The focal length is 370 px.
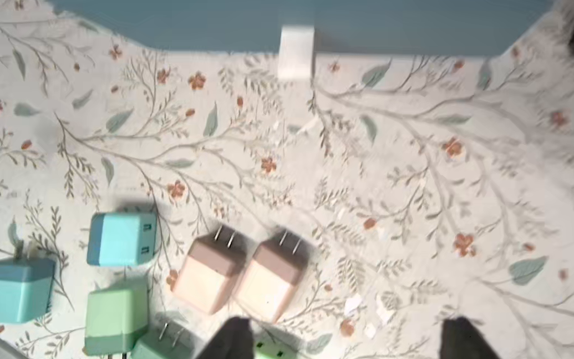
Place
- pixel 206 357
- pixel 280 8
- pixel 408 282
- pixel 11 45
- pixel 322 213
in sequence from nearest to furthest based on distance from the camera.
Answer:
pixel 206 357, pixel 280 8, pixel 408 282, pixel 322 213, pixel 11 45

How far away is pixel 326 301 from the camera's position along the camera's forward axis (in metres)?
0.328

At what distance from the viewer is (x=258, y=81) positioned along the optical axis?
0.354 m

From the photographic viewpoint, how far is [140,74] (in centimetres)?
39.0

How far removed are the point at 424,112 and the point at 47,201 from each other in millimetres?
364

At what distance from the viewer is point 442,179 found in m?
0.302

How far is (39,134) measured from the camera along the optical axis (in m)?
0.418

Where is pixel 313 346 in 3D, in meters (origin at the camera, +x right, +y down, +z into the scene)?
(0.025, 0.126, 0.329)

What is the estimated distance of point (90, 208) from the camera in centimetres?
39.7

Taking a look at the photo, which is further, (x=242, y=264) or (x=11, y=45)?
(x=11, y=45)

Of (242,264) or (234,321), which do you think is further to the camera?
(242,264)

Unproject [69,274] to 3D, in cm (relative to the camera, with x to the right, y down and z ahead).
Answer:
(-19.2, 7.6, 39.7)

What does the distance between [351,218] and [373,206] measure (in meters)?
0.021

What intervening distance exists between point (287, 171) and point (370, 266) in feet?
0.344

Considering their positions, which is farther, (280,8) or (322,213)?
(322,213)

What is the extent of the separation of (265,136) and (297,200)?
6.2 centimetres

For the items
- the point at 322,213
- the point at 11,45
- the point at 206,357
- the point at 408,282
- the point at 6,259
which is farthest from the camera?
the point at 11,45

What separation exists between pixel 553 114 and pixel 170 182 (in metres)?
0.345

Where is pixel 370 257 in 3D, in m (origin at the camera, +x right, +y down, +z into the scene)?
(0.072, 0.060, 0.318)

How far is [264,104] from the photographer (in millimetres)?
352

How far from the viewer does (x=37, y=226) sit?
16.16 inches

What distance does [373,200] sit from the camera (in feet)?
1.047

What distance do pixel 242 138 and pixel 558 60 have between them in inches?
11.36
